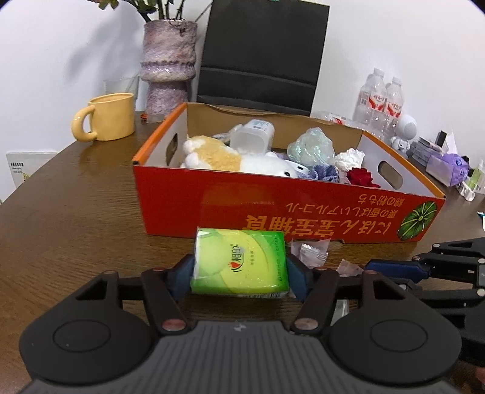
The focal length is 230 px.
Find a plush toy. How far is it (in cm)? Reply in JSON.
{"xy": [206, 152], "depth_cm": 20.4}
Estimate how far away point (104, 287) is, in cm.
8.1
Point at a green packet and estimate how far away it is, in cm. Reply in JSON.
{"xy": [239, 263], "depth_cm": 14.0}
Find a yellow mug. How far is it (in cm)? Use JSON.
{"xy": [112, 112], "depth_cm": 33.4}
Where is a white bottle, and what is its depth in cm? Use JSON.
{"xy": [371, 100], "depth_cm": 49.1}
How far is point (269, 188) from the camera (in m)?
0.163
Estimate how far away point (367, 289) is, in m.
0.076
